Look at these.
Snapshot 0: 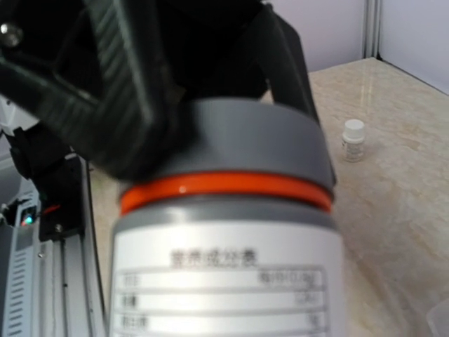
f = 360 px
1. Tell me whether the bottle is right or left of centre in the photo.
Right.
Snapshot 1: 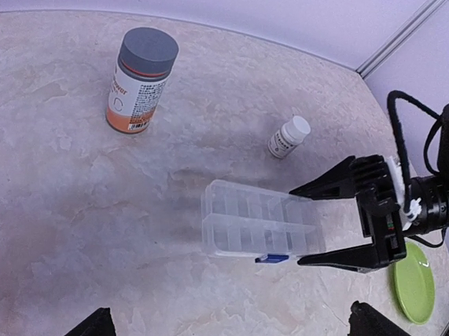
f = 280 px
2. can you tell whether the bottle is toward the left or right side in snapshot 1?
Right.
